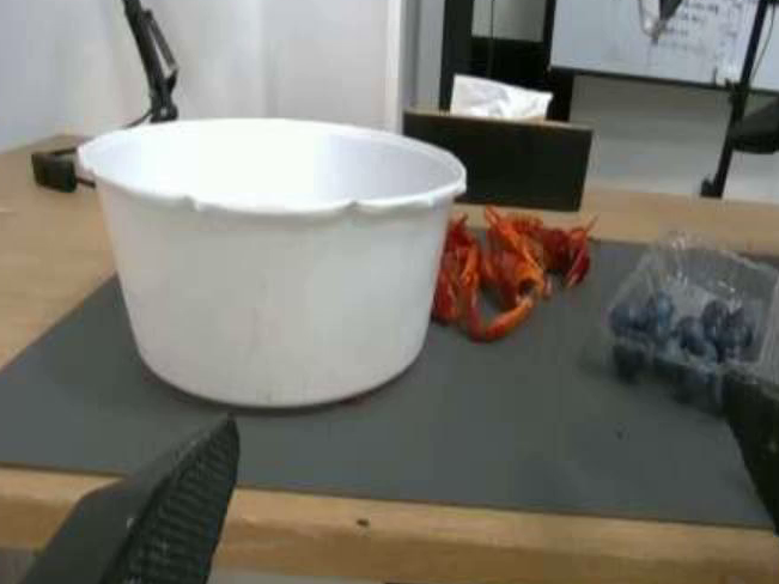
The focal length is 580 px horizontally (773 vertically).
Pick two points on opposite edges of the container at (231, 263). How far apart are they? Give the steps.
Actual size ≈ 17.8 cm
Edge pixels: (115, 263), (438, 263)
Apparent size = 438 - 115 = 323 px
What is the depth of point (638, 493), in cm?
29.3
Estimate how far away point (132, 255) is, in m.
0.30
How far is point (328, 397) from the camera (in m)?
0.33
